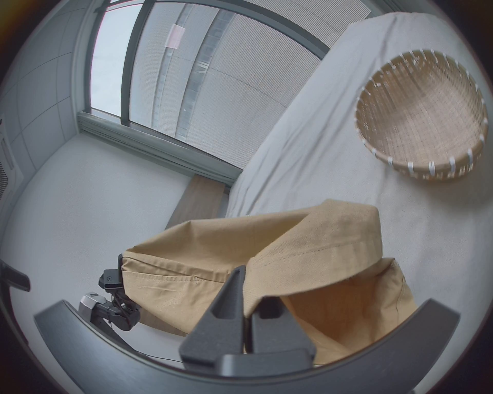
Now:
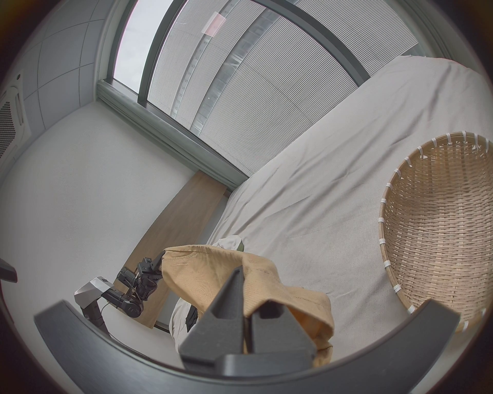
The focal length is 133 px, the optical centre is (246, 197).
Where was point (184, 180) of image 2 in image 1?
[183, 186]
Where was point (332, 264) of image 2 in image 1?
[338, 191]
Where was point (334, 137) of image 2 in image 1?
[310, 106]
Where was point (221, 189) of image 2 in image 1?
[220, 187]
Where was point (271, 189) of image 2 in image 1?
[268, 167]
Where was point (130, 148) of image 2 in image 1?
[124, 169]
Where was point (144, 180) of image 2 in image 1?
[144, 195]
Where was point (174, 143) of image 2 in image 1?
[165, 154]
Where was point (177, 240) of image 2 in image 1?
hidden
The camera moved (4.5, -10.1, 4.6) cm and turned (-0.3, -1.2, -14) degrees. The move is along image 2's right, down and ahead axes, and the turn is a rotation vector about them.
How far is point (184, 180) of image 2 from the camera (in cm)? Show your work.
Match in image 1: (183, 186)
Lens distortion: small
With the camera's turn undone = (183, 186) rotated by (0.3, 1.2, 14) degrees = (191, 171)
Shift in y = 171 - 180 = -9 px, too small to triangulate
Depth ≈ 136.6 cm
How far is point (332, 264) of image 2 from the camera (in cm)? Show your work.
Match in image 1: (338, 191)
Lens distortion: too large to triangulate
Depth ≈ 22.9 cm
